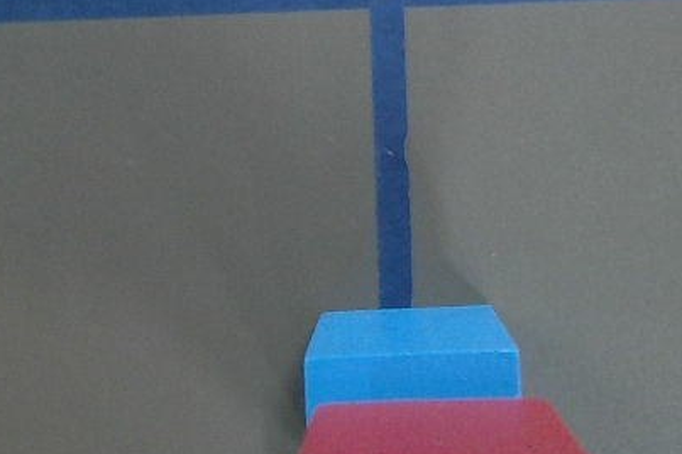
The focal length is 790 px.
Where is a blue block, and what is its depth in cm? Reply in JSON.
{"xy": [429, 353], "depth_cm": 18.3}
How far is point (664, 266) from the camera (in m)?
0.231
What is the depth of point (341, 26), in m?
0.229
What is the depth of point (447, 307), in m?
0.232
